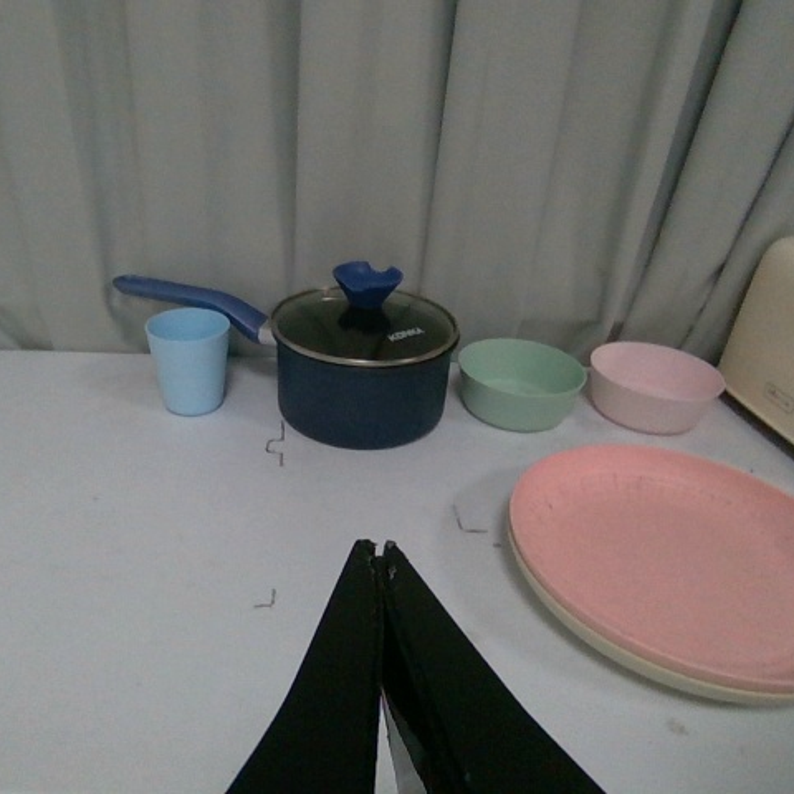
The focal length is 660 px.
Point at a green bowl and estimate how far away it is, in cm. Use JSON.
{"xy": [503, 396], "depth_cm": 58.7}
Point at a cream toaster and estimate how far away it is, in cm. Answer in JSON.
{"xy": [774, 364], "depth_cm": 60.2}
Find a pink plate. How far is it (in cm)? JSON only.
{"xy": [675, 561], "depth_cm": 45.7}
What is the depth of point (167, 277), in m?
0.655
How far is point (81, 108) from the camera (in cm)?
57.0
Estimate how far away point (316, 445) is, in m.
0.587
